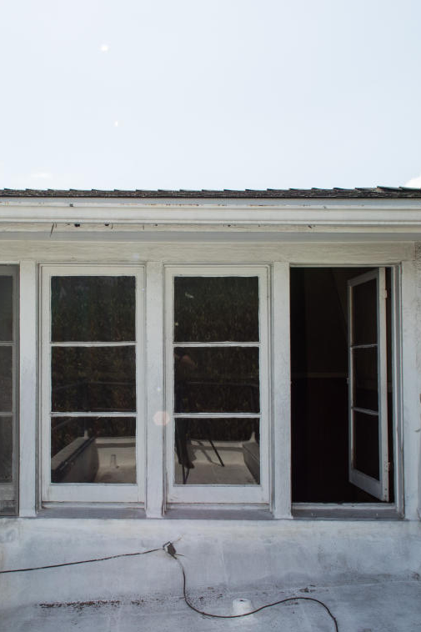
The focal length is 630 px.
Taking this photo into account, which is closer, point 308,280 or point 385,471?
point 385,471

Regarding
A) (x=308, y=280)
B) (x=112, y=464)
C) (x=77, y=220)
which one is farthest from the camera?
(x=308, y=280)

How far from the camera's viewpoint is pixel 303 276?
6375 millimetres

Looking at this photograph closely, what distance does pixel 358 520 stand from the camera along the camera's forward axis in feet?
11.7

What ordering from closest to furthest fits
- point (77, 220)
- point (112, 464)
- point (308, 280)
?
point (77, 220)
point (112, 464)
point (308, 280)

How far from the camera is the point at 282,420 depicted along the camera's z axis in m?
3.61

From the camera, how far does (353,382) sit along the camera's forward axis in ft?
14.4

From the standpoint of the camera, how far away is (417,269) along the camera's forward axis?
3739mm

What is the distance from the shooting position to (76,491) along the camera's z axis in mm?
3530

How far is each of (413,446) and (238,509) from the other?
1.06 meters

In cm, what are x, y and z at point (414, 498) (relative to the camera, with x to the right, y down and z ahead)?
(114, 103, 360)

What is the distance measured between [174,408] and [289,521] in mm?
899

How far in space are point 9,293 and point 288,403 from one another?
173cm

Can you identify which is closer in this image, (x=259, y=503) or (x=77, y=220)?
(x=77, y=220)

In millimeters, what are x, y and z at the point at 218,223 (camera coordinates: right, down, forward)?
(34, -449, 3097)

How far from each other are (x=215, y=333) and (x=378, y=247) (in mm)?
1053

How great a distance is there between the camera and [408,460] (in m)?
3.64

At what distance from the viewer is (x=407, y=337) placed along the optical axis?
3687 mm

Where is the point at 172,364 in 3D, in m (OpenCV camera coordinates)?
(-0.22, 0.28, 3.59)

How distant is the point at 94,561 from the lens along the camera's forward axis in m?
3.35

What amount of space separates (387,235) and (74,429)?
2025 mm

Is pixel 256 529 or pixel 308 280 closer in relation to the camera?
pixel 256 529

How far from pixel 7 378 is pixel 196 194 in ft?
4.89
